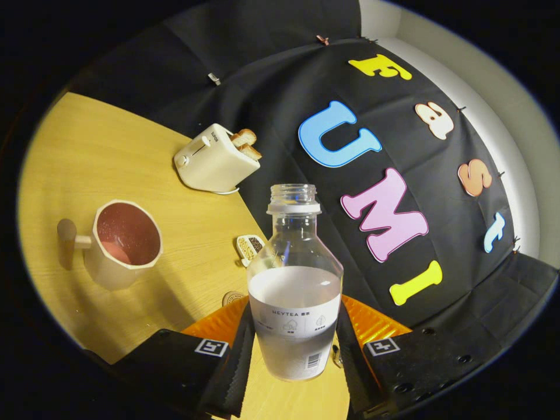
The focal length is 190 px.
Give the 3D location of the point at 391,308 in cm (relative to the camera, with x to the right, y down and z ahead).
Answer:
(51.6, 53.6, 67.3)

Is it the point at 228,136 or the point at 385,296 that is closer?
the point at 228,136

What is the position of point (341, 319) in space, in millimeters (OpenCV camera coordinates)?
(37, 78, 96)

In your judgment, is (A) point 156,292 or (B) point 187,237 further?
(B) point 187,237

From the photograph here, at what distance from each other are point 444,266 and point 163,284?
1059 mm

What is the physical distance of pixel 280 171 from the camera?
79.1 centimetres

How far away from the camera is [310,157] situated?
767 mm

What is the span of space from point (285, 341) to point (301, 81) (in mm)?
1108

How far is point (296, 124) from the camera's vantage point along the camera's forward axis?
782mm

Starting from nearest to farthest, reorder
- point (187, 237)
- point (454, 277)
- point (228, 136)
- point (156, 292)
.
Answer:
point (156, 292) < point (187, 237) < point (228, 136) < point (454, 277)

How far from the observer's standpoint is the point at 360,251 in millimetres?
718

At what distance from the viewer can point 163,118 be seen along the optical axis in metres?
0.833

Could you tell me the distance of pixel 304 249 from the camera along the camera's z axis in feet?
0.340

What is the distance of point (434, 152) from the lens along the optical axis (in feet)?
2.138

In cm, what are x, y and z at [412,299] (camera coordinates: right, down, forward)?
(62.0, 48.9, 65.3)

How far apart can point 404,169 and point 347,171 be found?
0.265 metres

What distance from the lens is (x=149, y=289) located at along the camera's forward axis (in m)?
0.196

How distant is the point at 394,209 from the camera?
69.3 centimetres

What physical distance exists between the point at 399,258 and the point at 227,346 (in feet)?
2.727

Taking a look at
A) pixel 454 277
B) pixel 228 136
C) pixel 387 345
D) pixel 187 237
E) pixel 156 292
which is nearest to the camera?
pixel 387 345

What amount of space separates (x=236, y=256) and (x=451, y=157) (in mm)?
1060

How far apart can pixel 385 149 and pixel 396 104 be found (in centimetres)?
33.9
